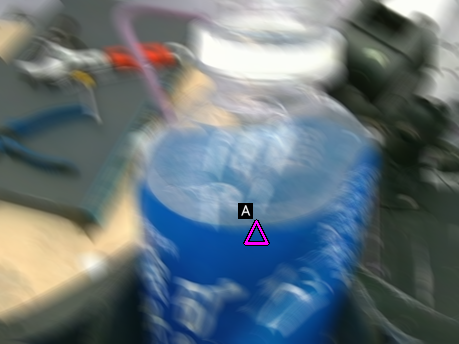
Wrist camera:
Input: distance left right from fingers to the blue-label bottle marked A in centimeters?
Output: 0.6 cm to the right
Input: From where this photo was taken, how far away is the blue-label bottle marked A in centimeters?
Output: 8.0 cm
